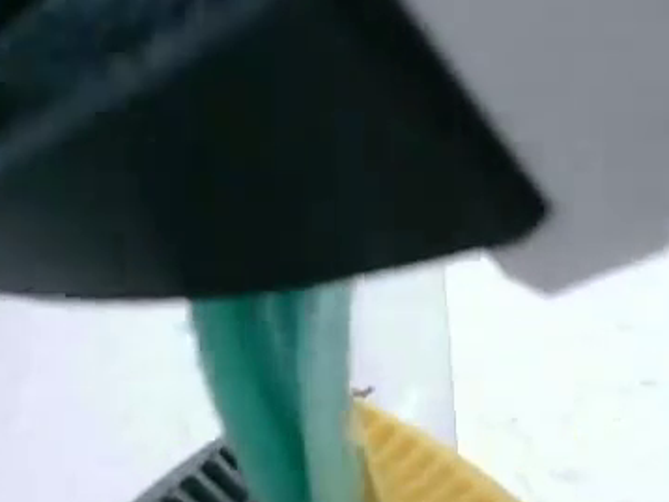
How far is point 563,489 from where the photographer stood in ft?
1.04

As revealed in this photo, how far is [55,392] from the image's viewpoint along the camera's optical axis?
1.338ft

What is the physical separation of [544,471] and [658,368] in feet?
0.27

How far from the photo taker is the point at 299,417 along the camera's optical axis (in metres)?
0.10

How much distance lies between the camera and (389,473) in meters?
0.12

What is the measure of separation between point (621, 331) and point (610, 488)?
97 millimetres

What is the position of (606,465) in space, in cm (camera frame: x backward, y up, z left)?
(-32.5, -8.4, -10.6)

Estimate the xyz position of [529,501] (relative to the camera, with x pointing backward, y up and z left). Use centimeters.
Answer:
(-31.5, -9.5, -7.4)

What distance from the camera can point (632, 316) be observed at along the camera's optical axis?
401 mm

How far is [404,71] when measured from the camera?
5.6cm

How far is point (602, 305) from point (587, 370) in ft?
0.16

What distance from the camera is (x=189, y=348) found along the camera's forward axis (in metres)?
0.42

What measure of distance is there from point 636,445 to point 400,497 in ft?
0.83

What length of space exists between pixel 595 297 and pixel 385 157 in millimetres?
382

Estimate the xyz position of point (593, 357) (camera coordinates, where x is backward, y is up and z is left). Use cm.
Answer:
(-37.9, -4.8, -11.8)

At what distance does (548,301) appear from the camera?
418 millimetres

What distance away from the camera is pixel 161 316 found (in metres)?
0.45
